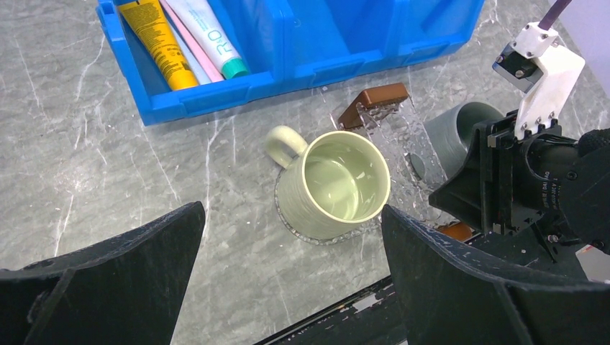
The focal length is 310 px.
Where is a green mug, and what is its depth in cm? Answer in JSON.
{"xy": [333, 185], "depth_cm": 38.1}
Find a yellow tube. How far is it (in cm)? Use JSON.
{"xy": [168, 60], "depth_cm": 34.1}
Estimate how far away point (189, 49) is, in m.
0.38
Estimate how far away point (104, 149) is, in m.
0.32
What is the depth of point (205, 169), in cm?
34.8
